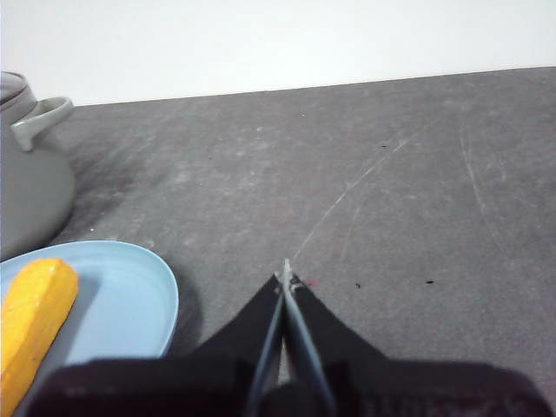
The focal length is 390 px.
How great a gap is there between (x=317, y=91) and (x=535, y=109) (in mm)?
340

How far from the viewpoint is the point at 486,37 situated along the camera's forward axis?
0.665 meters

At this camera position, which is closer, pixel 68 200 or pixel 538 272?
pixel 538 272

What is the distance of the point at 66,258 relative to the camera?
332 mm

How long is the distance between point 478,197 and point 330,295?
0.617ft

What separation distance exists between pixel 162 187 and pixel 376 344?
30.8cm

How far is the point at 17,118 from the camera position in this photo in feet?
1.072

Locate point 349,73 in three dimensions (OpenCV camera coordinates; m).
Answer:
(0.118, -0.245, 0.717)

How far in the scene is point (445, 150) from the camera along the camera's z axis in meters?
0.461

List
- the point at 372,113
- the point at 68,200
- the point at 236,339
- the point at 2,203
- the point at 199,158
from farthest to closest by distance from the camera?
the point at 372,113, the point at 199,158, the point at 68,200, the point at 2,203, the point at 236,339

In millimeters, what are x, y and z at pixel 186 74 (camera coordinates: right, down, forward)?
(-184, -249, 735)

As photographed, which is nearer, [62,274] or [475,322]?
[475,322]

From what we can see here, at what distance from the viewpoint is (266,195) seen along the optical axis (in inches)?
16.52

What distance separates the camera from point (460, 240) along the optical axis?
1.067 ft

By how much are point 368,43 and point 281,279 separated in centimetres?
65.6

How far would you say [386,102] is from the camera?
622 mm

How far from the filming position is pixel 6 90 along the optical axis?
14.73 inches

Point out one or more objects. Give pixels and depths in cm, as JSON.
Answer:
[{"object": "plate", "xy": [131, 291], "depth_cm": 30.6}, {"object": "corn", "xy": [30, 322], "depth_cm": 24.7}]
